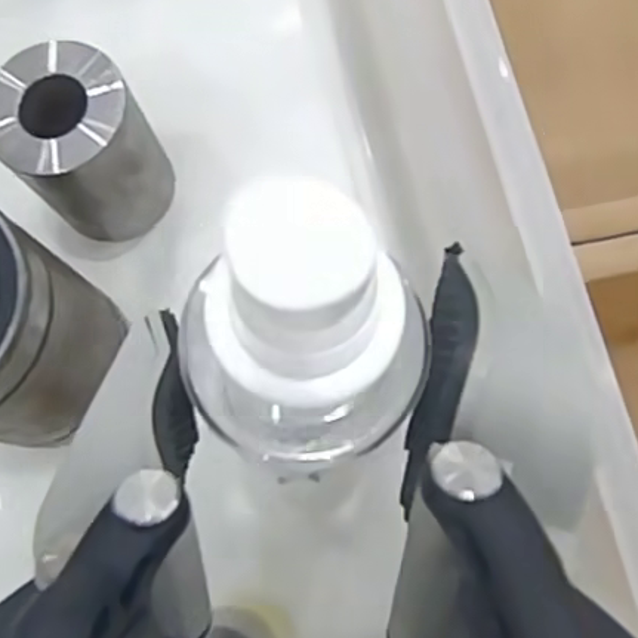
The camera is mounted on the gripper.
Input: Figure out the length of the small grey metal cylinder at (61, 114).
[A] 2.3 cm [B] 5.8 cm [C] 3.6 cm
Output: B
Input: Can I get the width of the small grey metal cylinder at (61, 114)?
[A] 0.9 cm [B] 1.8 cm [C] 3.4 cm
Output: C
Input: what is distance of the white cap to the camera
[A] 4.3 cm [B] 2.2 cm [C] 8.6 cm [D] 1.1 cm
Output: C
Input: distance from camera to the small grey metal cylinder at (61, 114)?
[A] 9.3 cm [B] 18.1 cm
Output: B
